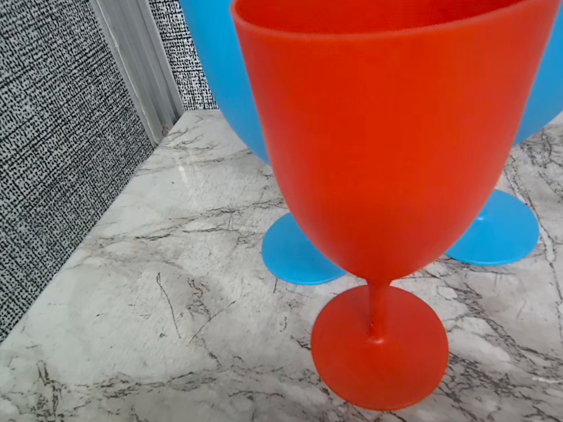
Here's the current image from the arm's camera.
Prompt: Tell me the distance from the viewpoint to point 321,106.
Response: Roughly 8.9 centimeters.

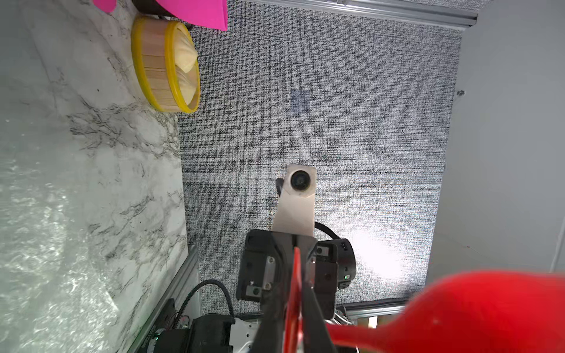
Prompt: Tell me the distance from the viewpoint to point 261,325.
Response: Roughly 6.8 centimeters.

